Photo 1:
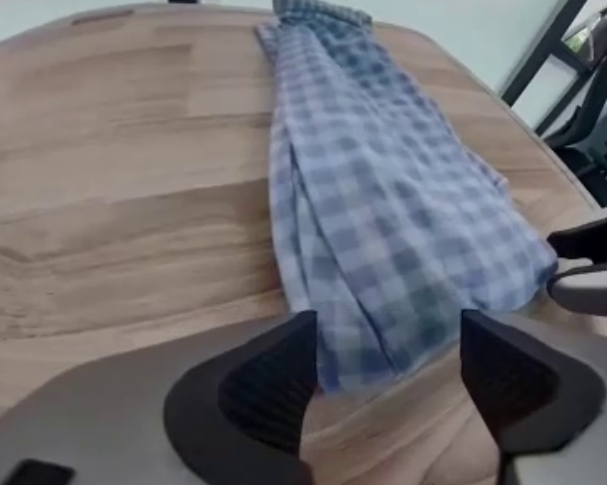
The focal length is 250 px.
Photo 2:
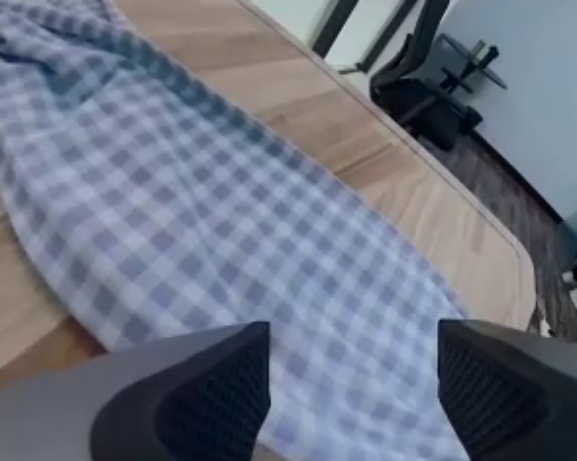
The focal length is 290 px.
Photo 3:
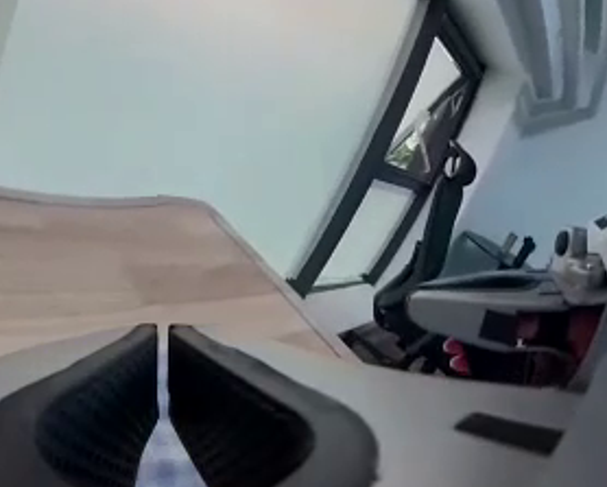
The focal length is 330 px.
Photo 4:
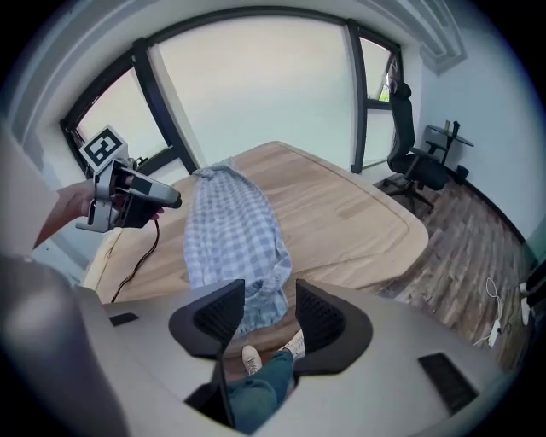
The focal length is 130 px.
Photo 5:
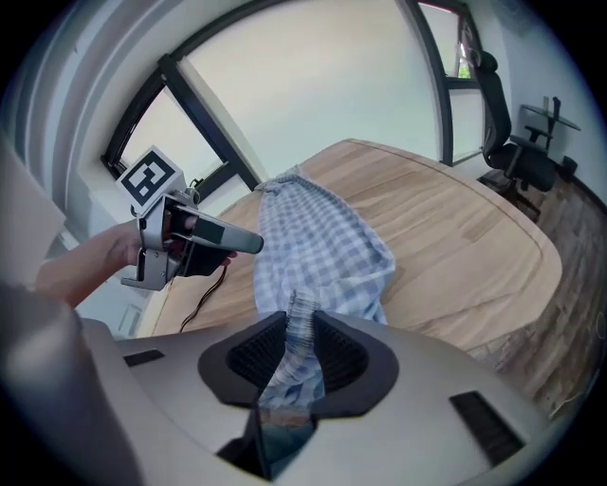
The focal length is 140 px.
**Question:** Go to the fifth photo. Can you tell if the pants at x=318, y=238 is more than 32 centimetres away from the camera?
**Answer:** No

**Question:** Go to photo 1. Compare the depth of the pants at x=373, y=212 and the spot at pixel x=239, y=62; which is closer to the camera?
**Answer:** That's the pants at x=373, y=212.

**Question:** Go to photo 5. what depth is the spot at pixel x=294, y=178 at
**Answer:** Approximately 43 centimetres.

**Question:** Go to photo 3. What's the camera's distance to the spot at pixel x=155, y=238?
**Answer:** That's 49 centimetres.

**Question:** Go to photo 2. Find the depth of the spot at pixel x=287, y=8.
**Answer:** Maybe 115 centimetres.

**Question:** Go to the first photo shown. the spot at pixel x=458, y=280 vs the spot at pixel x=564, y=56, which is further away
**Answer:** The spot at pixel x=564, y=56 is the farther one.

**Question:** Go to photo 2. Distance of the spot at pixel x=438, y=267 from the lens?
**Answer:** About 28 centimetres from the camera.

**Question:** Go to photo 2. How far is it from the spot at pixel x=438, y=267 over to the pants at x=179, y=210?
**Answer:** 24 centimetres

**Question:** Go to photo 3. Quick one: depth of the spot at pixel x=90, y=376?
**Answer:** I'd estimate 7 centimetres.

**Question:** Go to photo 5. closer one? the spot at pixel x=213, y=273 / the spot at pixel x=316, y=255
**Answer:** It looks like the spot at pixel x=316, y=255 is nearer.

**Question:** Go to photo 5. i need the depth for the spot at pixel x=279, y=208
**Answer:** Roughly 36 centimetres.

